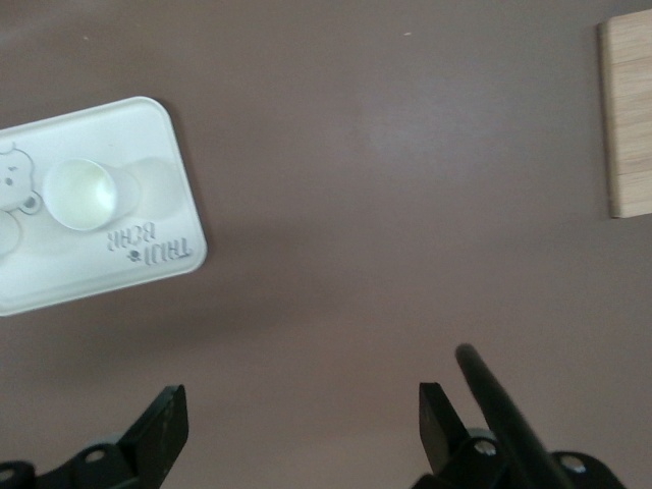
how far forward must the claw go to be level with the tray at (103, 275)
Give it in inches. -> 13.8 in
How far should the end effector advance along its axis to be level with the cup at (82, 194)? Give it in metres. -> 0.326 m
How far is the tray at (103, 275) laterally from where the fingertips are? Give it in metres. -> left by 0.280 m
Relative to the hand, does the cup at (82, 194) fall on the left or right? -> left
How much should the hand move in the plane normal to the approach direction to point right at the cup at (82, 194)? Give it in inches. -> left by 11.2 in, up by 3.4 in
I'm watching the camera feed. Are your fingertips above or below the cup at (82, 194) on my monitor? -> below
